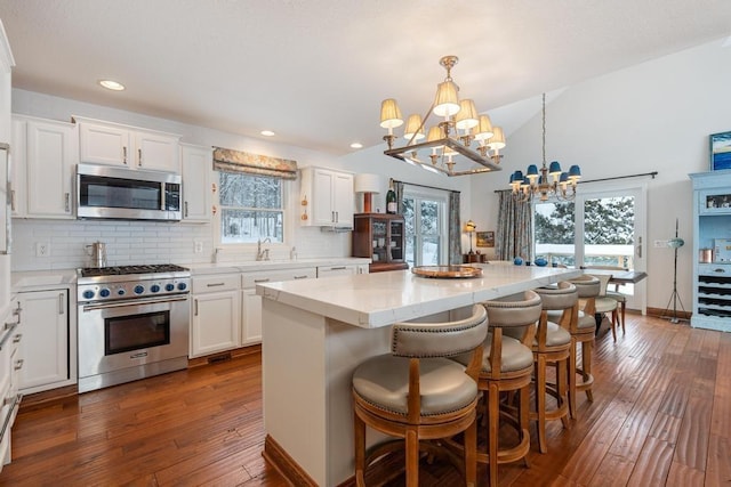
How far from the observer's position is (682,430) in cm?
217

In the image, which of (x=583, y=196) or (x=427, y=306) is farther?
(x=583, y=196)

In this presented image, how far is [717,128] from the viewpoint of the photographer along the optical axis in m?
4.92

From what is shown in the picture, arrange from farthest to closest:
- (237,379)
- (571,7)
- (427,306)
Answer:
(237,379) → (571,7) → (427,306)

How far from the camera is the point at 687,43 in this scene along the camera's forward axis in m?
2.29

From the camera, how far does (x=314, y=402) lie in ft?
5.18

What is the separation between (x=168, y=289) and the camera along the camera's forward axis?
306 cm

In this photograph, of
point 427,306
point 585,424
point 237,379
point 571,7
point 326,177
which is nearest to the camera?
point 427,306

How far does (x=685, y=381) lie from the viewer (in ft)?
9.60

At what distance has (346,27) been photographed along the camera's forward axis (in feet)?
6.91

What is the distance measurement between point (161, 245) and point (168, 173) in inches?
31.5

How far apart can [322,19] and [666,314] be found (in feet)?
21.4

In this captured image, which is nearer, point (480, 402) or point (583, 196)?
point (480, 402)

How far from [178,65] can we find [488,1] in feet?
7.20

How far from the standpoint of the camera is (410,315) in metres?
1.42

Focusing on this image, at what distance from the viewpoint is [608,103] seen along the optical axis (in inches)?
231

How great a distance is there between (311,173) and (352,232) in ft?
4.13

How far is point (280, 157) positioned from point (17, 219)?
8.71 feet

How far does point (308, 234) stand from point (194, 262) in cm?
158

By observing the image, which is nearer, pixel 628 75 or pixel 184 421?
pixel 184 421

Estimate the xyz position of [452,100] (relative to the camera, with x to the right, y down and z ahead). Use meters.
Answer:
(0.55, -0.90, 2.14)

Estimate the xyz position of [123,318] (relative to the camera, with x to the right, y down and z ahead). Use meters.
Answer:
(-2.05, 0.64, 2.88)

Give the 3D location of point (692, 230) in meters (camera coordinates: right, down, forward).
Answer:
(4.87, -0.19, 5.05)
